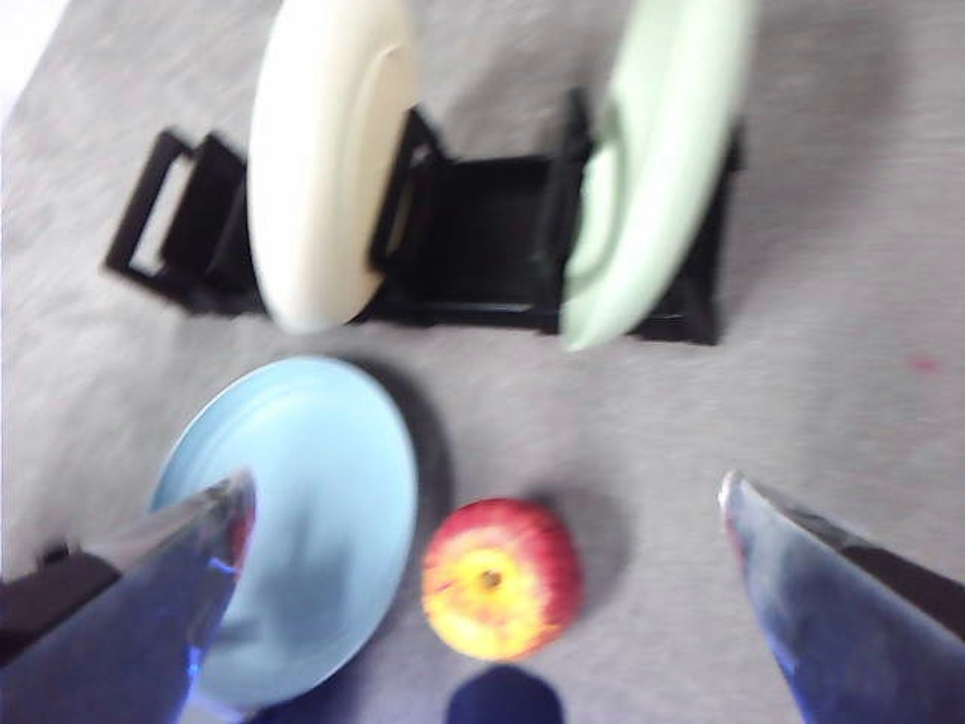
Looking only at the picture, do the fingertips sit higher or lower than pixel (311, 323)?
lower
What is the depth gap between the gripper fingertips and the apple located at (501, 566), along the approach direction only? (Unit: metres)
about 0.142 m
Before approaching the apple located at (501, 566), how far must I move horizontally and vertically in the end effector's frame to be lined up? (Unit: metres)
right: 0.004 m and down: 0.130 m
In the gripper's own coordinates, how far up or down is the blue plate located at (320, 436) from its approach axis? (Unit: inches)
down: 5.0 in
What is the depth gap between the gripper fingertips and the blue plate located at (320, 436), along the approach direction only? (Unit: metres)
about 0.268 m
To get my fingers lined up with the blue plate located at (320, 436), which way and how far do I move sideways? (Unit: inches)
left: 4.3 in
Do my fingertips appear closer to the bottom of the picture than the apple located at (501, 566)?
no
